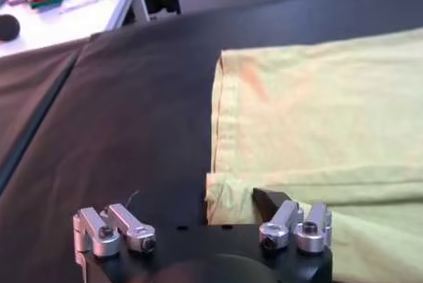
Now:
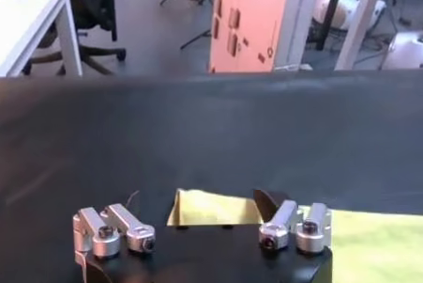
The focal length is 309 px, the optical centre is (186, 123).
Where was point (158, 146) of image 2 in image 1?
[201, 42]
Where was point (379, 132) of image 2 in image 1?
[348, 11]
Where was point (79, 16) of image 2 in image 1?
[149, 2]
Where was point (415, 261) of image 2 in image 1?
[339, 63]
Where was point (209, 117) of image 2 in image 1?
[233, 24]
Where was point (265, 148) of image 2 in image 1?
[266, 32]
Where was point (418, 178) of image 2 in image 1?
[365, 30]
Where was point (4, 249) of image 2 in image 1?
[130, 88]
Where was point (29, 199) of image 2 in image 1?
[137, 72]
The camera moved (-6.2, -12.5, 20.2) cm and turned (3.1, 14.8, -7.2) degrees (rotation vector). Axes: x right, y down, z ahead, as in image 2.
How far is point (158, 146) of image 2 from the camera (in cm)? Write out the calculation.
Match in image 1: (201, 42)
Lens distortion: small
Without the rotation = (201, 42) rotated by (-3.1, -14.8, 7.2) degrees = (130, 56)
Shift in y = 56 - 146 = -90 px
Pixels from centre = 56 - 123 = -67 px
Depth = (focal length * move down - pixels from centre * move ahead) / shift = (309 * (-12.5) - (-67) * 20.2) / (-90) = (-3862.5 - (-1353.4)) / (-90) = -2509.1 / (-90) = 27.9 cm
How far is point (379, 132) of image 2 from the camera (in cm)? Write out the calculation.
Match in image 1: (348, 11)
Lens distortion: small
Without the rotation = (348, 11) rotated by (-3.1, -14.8, 7.2) degrees = (265, 53)
Shift in x = 265 - 379 = -114 px
Pixels from centre = 265 - 186 = 79 px
Depth = (focal length * move right - pixels from centre * move ahead) / shift = (309 * (-6.2) - 79 * 20.2) / (-114) = (-1915.8 - 1595.8) / (-114) = -3511.6 / (-114) = 30.8 cm
